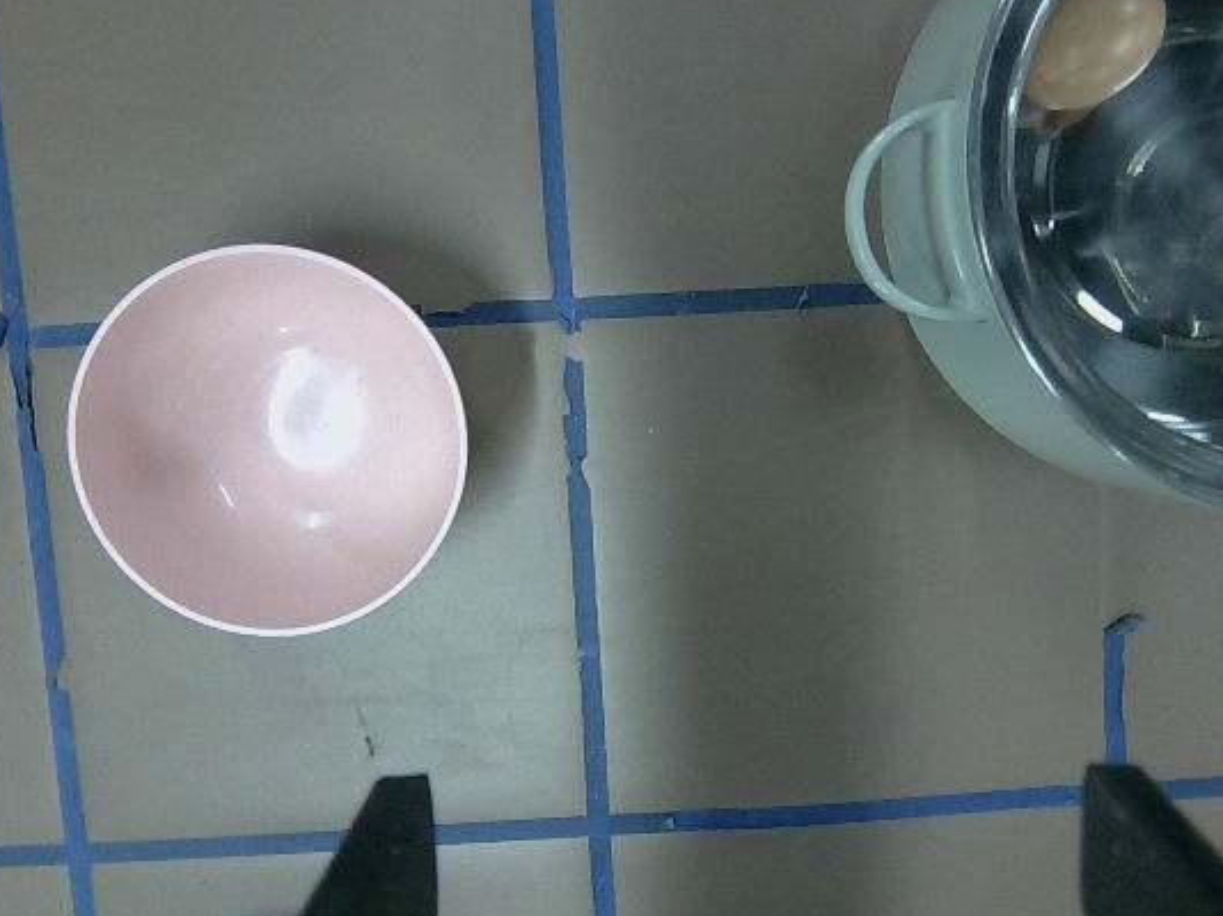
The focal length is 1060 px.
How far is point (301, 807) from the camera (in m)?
0.486
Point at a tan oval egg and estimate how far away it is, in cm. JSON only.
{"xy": [1107, 24], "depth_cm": 38.7}
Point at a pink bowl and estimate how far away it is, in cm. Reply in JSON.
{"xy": [266, 438], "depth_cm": 45.8}
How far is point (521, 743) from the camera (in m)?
0.485
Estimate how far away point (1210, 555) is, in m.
0.482
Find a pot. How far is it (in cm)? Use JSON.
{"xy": [1148, 282], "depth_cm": 42.9}
